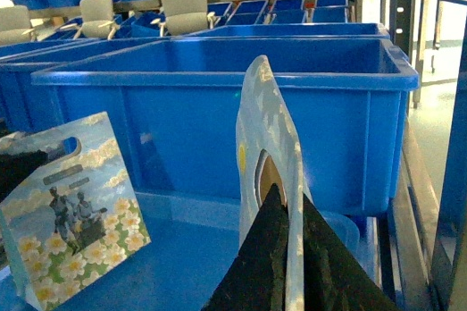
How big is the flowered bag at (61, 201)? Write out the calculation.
Physical span: about 15.4 cm
Opposite edges: (38, 133), (89, 283)
Span in the image = sqrt((89 - 38)^2 + (283 - 133)^2) = 158 px
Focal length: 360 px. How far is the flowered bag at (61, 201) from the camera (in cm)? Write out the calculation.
Depth = focal length * physical span / span in the image = 360 * 15.4 / 158 = 35.1 cm
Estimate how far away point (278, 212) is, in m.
0.082
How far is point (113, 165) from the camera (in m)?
0.378
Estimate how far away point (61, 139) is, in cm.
33.0
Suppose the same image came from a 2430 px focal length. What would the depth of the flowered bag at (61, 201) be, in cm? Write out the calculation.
Depth = focal length * physical span / span in the image = 2430 * 15.4 / 158 = 236.8 cm
